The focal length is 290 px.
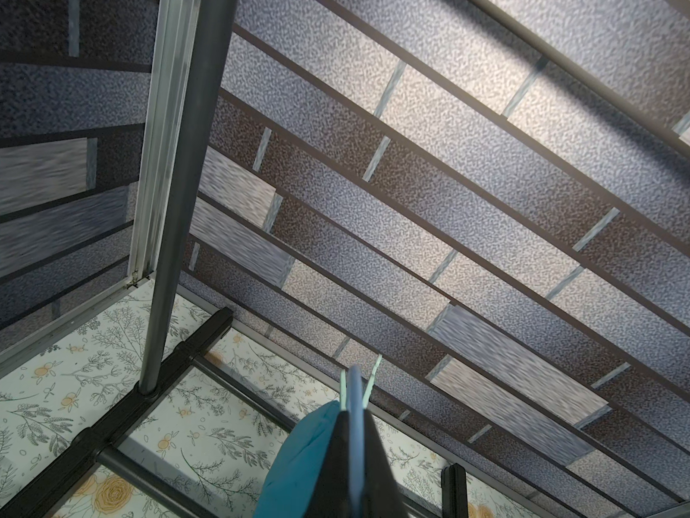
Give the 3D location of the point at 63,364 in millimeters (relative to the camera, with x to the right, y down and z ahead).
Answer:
(-415, 145, 438)

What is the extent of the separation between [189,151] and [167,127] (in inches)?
12.10

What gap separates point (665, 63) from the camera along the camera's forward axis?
1.079ft

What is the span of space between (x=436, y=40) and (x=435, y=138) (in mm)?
110

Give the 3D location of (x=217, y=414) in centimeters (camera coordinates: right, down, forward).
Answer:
(-21.0, 23.9, 48.6)

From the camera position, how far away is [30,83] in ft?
1.019

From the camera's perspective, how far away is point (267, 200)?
20.51 inches

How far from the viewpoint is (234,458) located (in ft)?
1.486

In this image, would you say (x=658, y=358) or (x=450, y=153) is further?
(x=658, y=358)

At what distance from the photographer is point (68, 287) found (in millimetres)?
504

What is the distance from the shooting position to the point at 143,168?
510mm

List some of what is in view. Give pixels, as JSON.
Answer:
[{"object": "light-blue hanger", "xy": [355, 393]}]

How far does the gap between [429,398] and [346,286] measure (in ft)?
0.998

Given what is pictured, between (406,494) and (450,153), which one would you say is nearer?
(450,153)

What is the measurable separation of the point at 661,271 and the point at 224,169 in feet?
2.321

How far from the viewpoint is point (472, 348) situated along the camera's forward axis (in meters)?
0.554

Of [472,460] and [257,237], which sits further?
[472,460]

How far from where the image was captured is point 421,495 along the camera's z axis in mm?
550
